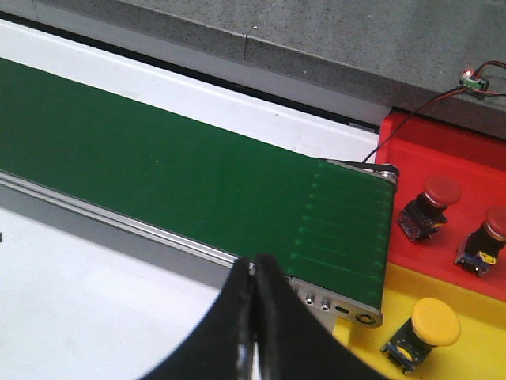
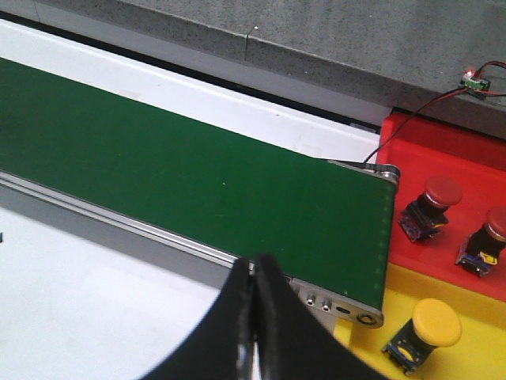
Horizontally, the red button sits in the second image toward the right.
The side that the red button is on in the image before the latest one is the right.
